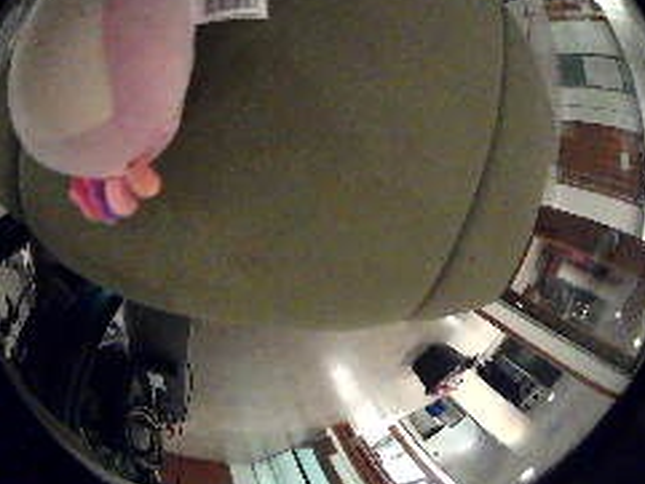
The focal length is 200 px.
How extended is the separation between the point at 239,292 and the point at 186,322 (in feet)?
0.686

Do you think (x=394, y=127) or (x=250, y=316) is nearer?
(x=394, y=127)

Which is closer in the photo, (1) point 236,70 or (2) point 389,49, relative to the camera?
(1) point 236,70

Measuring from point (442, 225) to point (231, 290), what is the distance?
248mm

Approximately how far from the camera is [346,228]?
176 millimetres

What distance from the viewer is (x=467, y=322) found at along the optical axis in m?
1.670

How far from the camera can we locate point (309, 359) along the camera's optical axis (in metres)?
1.012

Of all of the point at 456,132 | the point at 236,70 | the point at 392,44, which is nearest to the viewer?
the point at 236,70

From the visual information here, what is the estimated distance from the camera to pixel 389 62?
0.388 ft

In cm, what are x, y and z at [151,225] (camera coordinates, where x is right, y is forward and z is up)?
(-12.3, 11.8, 0.4)

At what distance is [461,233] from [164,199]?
1.148 feet

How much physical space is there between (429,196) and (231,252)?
0.666ft

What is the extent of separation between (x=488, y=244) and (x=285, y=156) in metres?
0.406

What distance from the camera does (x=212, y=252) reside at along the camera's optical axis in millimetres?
144

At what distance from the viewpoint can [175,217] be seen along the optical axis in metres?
0.121

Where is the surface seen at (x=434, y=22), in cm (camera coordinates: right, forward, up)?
(12.7, 10.8, 22.1)

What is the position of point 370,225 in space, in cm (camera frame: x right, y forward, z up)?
(4.5, 18.6, 1.4)

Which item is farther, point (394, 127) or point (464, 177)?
point (464, 177)

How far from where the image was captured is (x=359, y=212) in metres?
0.174

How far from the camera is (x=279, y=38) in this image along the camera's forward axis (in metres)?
0.085

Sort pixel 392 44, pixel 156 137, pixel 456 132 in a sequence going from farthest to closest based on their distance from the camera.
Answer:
pixel 456 132, pixel 392 44, pixel 156 137

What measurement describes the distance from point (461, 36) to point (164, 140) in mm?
323

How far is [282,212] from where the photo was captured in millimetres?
147
